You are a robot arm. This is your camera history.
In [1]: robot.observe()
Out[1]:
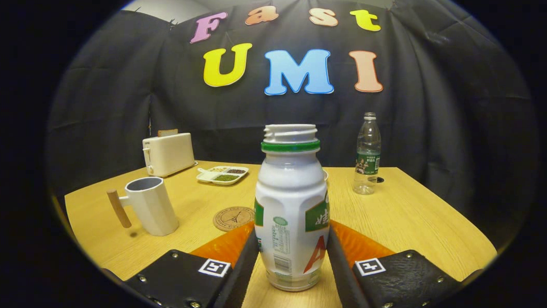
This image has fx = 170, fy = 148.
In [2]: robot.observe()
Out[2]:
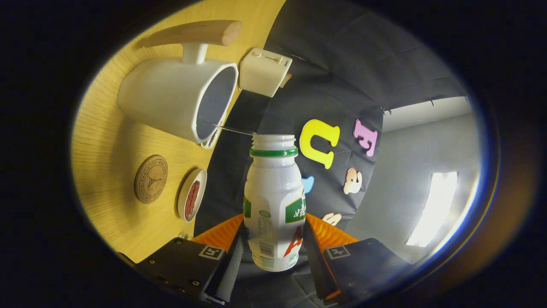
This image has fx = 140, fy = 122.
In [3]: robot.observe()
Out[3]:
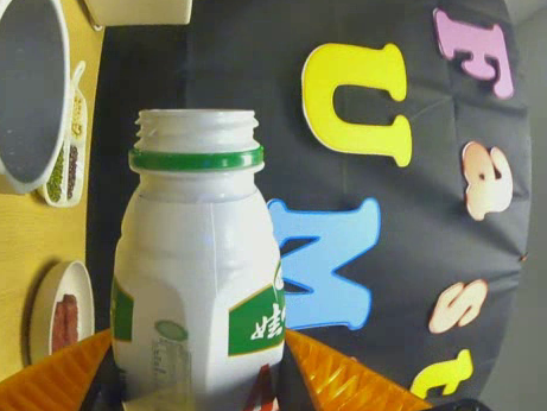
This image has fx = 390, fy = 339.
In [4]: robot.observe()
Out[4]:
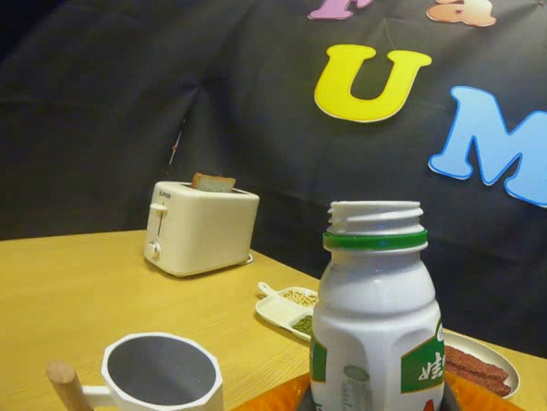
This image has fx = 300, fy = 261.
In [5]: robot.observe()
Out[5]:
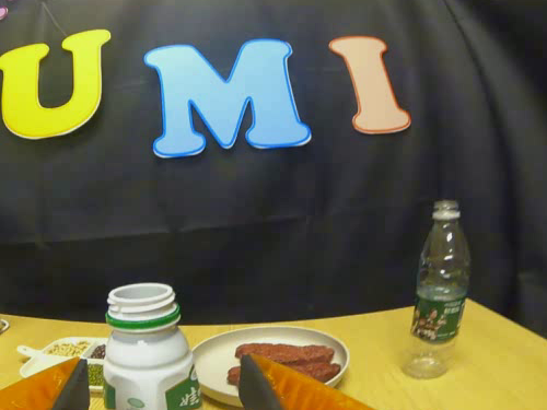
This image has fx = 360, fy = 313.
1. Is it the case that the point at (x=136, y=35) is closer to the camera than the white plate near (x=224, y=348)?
Nope
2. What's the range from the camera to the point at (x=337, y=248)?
0.807 m
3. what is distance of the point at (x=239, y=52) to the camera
0.795 m
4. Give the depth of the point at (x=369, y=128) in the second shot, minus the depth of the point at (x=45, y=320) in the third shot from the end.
0.904 m
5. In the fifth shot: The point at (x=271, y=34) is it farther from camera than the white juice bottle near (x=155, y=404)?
Yep
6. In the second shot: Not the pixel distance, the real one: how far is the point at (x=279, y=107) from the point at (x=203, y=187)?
0.724 m
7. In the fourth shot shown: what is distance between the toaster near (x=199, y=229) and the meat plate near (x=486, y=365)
0.543 m
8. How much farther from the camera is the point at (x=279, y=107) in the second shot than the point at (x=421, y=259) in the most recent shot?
0.488 m
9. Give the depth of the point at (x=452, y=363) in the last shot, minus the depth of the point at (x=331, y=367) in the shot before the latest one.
0.297 m
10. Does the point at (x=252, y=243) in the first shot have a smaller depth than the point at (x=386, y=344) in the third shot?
Yep
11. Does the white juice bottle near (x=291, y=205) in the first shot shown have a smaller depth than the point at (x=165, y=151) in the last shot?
Yep
